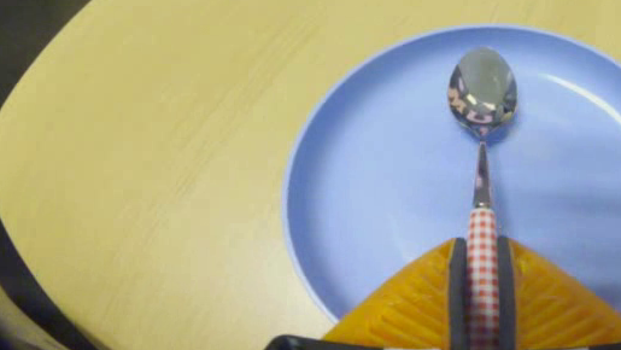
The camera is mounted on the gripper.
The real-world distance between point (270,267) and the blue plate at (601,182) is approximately nineteen centimetres.
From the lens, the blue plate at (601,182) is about seventeen centimetres away.
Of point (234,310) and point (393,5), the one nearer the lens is point (234,310).
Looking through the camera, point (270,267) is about twenty-two centimetres away.
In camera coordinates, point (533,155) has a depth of nineteen centimetres.
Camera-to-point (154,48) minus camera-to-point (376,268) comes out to fourteen centimetres.
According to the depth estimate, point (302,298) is twenty-one centimetres from the camera.
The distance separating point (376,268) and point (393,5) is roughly twenty-two centimetres.
